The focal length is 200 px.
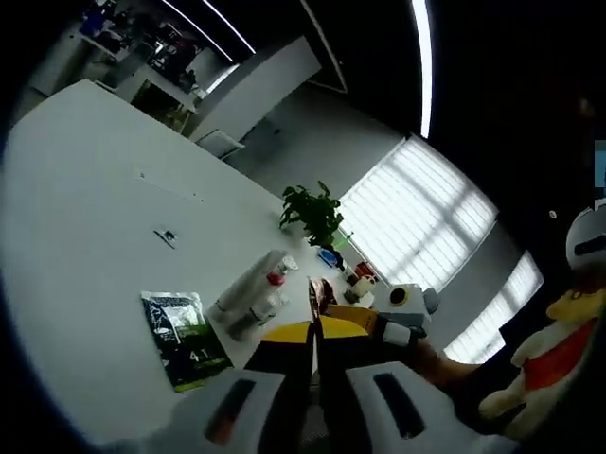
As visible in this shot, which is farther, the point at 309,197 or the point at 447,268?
the point at 447,268

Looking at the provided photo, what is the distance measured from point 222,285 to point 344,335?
15.33 inches

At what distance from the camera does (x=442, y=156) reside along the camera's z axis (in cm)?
225.0

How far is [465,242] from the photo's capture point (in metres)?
1.922

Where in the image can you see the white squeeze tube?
(249,280)

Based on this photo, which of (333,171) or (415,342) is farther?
(333,171)

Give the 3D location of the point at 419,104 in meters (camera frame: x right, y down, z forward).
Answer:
(1.557, -1.676, 2.049)

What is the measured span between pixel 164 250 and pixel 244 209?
1.858ft

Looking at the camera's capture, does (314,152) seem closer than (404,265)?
No

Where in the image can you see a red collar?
[276, 279]

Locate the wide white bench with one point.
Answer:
(86, 189)

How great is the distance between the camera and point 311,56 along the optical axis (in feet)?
7.551

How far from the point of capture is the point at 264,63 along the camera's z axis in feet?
6.713

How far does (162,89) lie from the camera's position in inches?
52.17

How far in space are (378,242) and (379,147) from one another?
1.395 m

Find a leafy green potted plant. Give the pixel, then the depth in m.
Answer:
[312,209], 1.030 m

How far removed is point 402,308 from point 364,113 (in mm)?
3375

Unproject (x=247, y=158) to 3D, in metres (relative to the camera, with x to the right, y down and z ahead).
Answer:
(-1.101, -1.256, 3.450)

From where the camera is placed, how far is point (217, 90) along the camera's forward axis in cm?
226.1

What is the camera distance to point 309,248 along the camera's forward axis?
1263mm

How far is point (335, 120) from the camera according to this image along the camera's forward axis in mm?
2987
